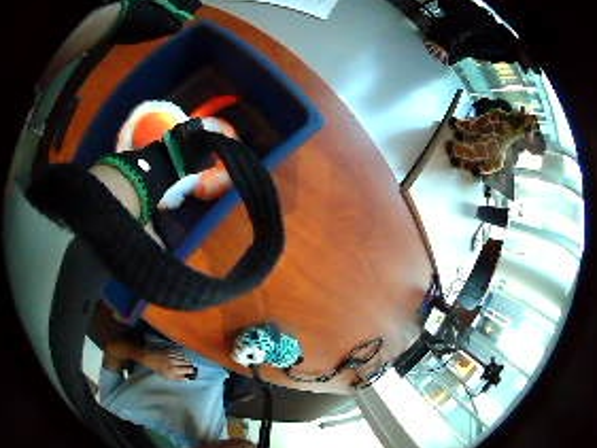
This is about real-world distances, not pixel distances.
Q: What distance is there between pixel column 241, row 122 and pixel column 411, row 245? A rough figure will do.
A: Approximately 0.46 m.
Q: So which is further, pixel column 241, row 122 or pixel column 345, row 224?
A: Pixel column 345, row 224 is deeper.
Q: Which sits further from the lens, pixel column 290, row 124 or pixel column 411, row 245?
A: Pixel column 411, row 245 is further.
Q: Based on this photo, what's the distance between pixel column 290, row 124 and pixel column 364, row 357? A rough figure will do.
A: About 0.71 m apart.
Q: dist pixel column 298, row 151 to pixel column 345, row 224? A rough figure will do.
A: Somewhere around 0.15 m.
